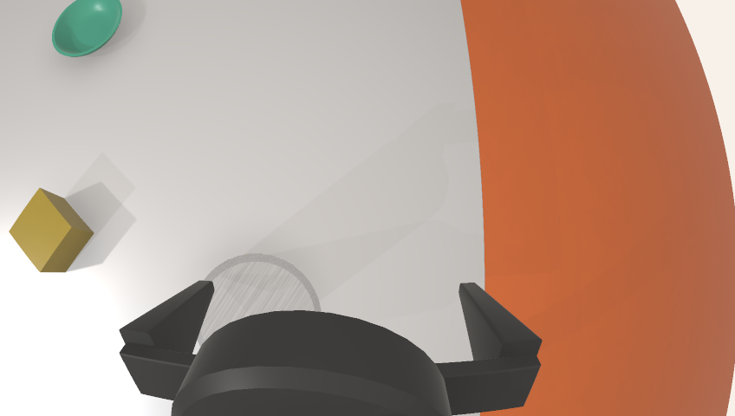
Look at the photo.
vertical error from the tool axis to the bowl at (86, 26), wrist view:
up: 16 centimetres
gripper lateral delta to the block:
left: 22 centimetres
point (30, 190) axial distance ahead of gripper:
9 centimetres
